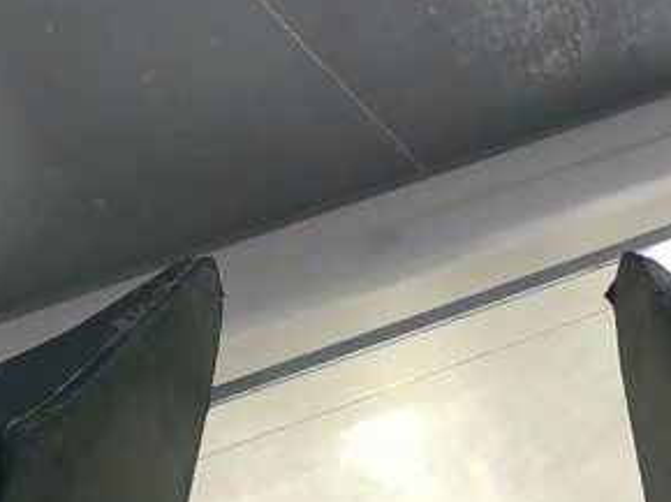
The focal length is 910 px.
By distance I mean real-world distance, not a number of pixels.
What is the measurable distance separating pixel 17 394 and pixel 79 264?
0.155 m

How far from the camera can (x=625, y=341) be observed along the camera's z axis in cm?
14.1

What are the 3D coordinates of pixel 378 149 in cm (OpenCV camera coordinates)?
(1.2, -2.8, 24.5)

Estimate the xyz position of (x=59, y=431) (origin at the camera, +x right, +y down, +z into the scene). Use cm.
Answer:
(-2.6, 1.7, 8.9)

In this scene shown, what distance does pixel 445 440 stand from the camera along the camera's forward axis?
26.7cm

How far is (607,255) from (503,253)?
0.095 feet

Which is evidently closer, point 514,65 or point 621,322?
point 621,322

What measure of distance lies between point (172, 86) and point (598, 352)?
0.143 metres

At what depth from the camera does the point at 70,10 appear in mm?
227

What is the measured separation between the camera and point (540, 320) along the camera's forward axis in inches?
10.20

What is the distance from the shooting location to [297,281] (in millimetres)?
247

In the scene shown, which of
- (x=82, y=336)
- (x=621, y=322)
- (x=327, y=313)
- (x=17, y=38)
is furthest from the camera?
(x=327, y=313)

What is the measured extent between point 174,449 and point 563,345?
6.34 inches

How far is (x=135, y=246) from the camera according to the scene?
24.5cm

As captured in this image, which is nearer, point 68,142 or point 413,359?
point 68,142

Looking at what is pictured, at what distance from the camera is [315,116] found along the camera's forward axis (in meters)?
0.241

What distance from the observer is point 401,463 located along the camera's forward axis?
26.7 centimetres

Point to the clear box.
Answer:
(581,486)
